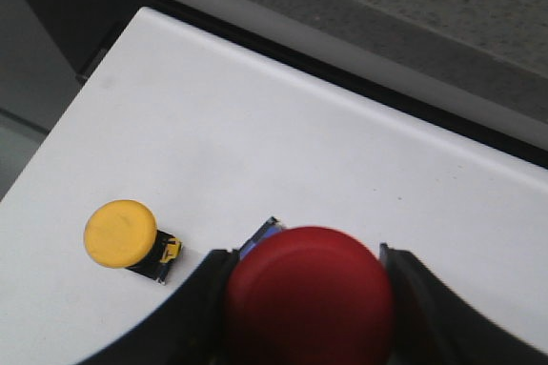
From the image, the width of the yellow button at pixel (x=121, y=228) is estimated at 4 cm.
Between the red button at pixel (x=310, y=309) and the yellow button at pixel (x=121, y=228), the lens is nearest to the red button.
